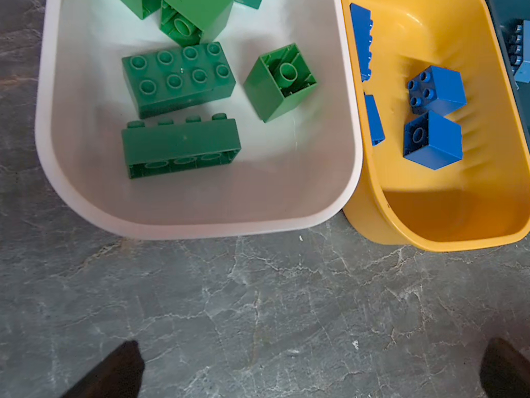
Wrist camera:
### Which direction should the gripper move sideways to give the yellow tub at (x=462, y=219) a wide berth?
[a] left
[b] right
[a]

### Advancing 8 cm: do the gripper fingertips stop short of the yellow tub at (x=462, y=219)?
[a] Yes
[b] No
[a]

